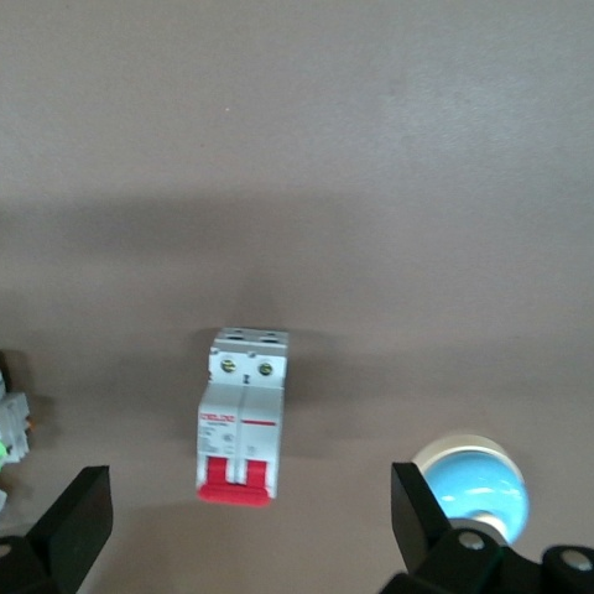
If I want to set a napkin beside the circuit breaker on the side away from the blue dome, which side of the circuit breaker is that in the image, left or right?
=> left
Tapping the blue dome on its left side as the camera sees it: will that move the blue dome away from the circuit breaker?
=> yes
